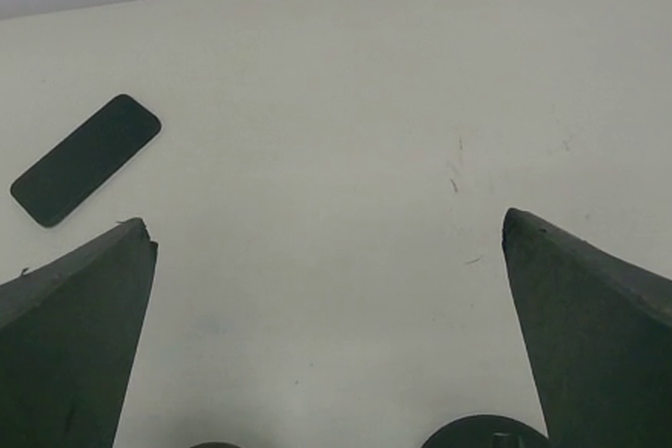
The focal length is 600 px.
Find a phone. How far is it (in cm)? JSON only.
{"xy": [76, 167], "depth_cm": 56.8}
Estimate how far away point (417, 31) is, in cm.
59.7
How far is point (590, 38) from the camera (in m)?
0.554
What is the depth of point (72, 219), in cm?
54.5
